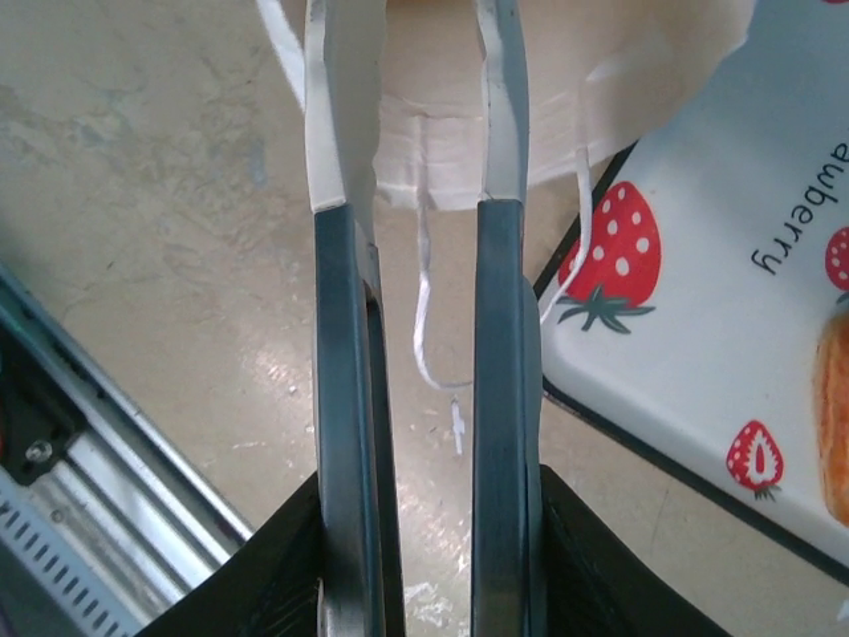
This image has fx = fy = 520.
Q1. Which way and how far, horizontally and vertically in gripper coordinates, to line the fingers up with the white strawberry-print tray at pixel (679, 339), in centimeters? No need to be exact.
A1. Right by 14 cm, down by 8 cm.

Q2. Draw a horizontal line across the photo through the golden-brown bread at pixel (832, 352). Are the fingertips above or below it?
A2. Below.

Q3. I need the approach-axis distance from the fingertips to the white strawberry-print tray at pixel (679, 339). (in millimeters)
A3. Approx. 189 mm.

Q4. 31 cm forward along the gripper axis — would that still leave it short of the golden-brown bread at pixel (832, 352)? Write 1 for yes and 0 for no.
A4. 0

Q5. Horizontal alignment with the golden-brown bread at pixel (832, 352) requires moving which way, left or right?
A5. Right.

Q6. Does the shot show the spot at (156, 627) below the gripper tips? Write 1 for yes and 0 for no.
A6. 1.

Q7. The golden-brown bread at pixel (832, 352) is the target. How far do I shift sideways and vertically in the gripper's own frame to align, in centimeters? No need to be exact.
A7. Right by 22 cm, down by 8 cm.

